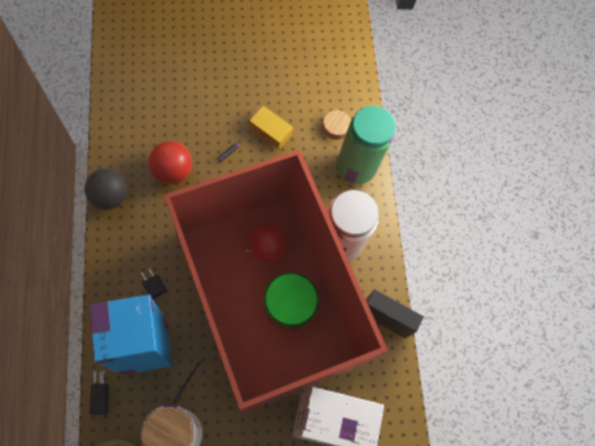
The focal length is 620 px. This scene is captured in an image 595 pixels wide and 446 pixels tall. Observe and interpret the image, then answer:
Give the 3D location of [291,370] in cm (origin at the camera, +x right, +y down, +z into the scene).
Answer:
(-1.0, 22.3, 93.4)

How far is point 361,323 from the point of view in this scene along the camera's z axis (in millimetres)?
846

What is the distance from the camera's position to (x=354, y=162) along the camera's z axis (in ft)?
3.177

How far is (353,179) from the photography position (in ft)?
3.358

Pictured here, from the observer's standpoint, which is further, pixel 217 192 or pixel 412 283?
pixel 412 283

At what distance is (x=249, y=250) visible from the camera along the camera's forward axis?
37.68 inches

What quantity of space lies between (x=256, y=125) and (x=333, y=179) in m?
0.160

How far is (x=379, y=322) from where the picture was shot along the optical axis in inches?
37.85

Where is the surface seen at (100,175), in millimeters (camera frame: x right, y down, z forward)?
(-306, -73, 943)

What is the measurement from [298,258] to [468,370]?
92.1 cm

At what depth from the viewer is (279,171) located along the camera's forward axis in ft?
2.953

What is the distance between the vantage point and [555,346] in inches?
68.88

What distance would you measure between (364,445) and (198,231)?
1.392 feet

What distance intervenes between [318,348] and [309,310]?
64mm

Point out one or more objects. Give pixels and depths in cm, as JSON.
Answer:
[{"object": "jar", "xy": [353, 221], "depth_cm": 87.1}]

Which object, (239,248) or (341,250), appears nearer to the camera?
(341,250)

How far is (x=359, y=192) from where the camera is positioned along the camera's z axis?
886mm

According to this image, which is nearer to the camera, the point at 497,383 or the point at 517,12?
the point at 497,383
